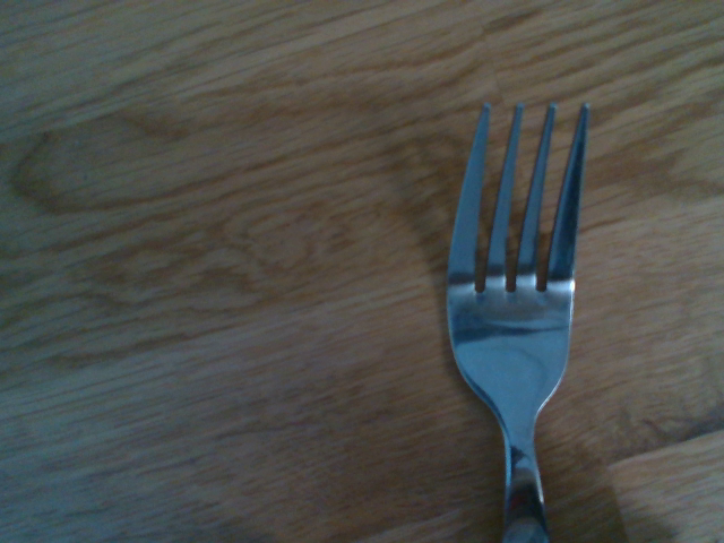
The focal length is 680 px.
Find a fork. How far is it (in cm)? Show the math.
Pixel: (515, 328)
Edge pixels: (447, 315), (571, 325)
Size in pixels = sqrt((571 - 447)^2 + (325 - 315)^2) = 124 px
Physical size: about 2.7 cm
Distance = focal length * physical size / size in pixels = 680 * 2.7 / 124 = 14.8 cm
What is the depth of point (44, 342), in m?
0.146
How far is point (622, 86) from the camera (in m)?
0.156
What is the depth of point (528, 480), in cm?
14.3
